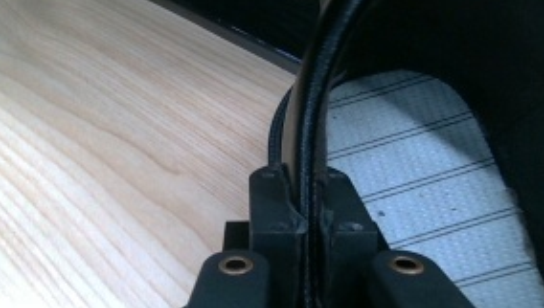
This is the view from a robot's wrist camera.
> Now determine: the point at x=136, y=81 or the point at x=311, y=113, which is farther from the camera?
the point at x=136, y=81
> Who is nearer to the camera, the point at x=159, y=10 or the point at x=244, y=253?
the point at x=244, y=253
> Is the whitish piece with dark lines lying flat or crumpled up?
Lying mostly flat
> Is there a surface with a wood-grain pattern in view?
Yes, there is a pale wood-grain surface on the left.
> Please tell me the depth of the grey striped insole at x=433, y=178 as seen from the camera. No need to be exact.
about 0.16 metres
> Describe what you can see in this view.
Your black gripper reaches in from the bottom, with dark cables running up the middle of the view. On the left is a pale surface with wood grain, and on the right is a whitish, textured piece with thin dark lines and a rounded end. Very dark material surrounds the rounded piece at the top and right.
